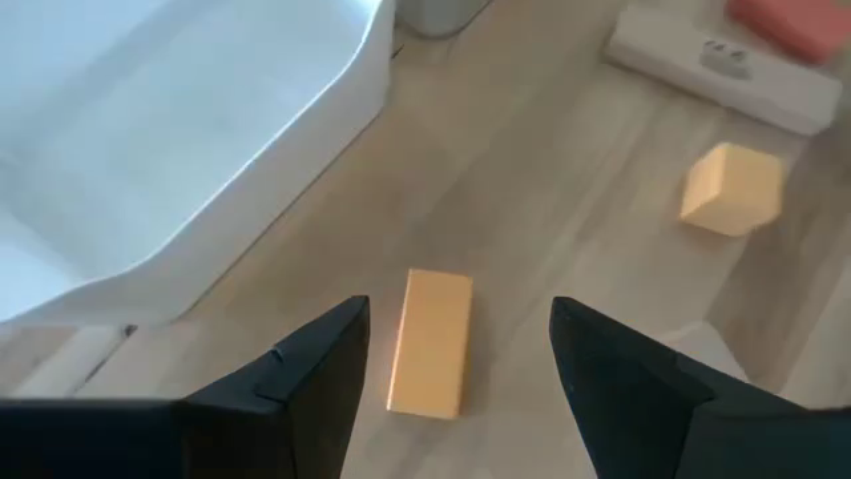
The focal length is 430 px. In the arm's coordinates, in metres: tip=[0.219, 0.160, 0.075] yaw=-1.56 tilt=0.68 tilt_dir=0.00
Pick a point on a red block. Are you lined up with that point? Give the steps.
Red block: at (805, 25)
Where the gripper would land if lowered straight down: (452, 345)
Offset right in the image ≈ 0.198 m
Offset up in the image ≈ 0.173 m
Image right, in the arm's axes = (cos(yaw), sin(yaw)) = (cos(-1.56), sin(-1.56)) = (0.011, -1.000)
Image up, in the arm's axes = (-sin(yaw), cos(yaw)) = (1.000, 0.011)
Move = offset right × image right + offset up × image up = 0.198 × (0.011, -1.000) + 0.173 × (1.000, 0.011) = (0.175, -0.196) m
Goal = tip + move = (0.219, 0.160) + (0.175, -0.196) = (0.394, -0.036) m
Length of the move = √(0.175² + (-0.196)²) = 0.263 m
Lined up (within 0.02 m)? 0.263 ≥ 0.02, so no
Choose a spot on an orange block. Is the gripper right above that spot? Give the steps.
Orange block: at (427, 381)
Where the gripper would land if lowered straight down: (452, 345)
Offset right in the image ≈ -0.010 m
Offset up in the image ≈ -0.013 m
Image right, in the arm's axes = (cos(yaw), sin(yaw)) = (cos(-1.56), sin(-1.56)) = (0.011, -1.000)
Image up, in the arm's axes = (-sin(yaw), cos(yaw)) = (1.000, 0.011)
Move = offset right × image right + offset up × image up = -0.010 × (0.011, -1.000) + (-0.013) × (1.000, 0.011) = (-0.013, 0.010) m
Goal = tip + move = (0.219, 0.160) + (-0.013, 0.010) = (0.206, 0.170) m
Length of the move = √((-0.013)² + 0.010²) = 0.016 m
Lined up (within 0.02 m)? 0.016 < 0.02, so yes
